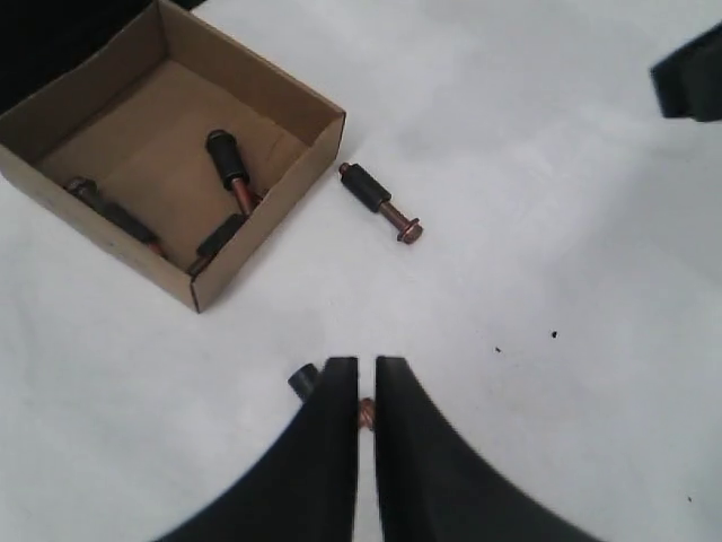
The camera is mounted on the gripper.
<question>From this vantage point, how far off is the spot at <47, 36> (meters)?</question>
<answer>Its depth is about 0.402 meters.</answer>
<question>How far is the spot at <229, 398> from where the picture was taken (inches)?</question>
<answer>I'd estimate 12.2 inches.</answer>
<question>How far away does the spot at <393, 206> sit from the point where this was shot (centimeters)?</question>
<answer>Its depth is about 37.9 centimeters.</answer>
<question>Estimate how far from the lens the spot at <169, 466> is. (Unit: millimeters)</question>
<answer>Roughly 290 millimeters from the viewpoint.</answer>
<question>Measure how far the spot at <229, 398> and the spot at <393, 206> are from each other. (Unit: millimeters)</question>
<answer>Looks like 162 millimeters.</answer>
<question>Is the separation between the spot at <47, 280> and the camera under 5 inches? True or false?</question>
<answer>False.</answer>
